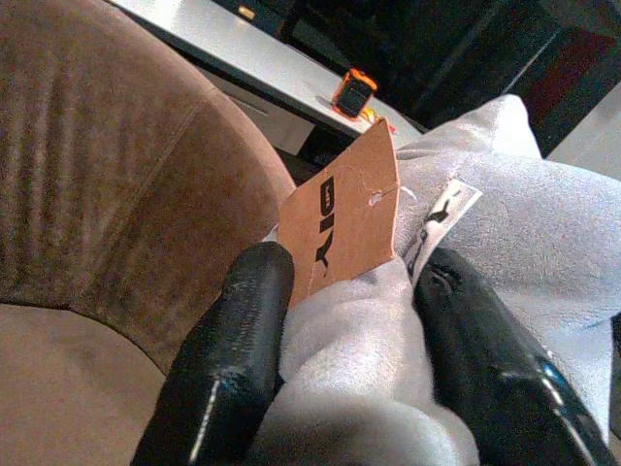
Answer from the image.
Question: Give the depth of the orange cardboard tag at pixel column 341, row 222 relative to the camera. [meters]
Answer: 0.103 meters

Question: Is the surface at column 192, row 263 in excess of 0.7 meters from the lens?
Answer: no

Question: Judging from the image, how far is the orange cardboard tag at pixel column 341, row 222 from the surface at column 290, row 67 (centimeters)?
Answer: 85.9 centimeters

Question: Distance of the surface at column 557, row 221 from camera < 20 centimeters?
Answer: yes

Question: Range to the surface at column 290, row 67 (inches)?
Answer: 34.5 inches

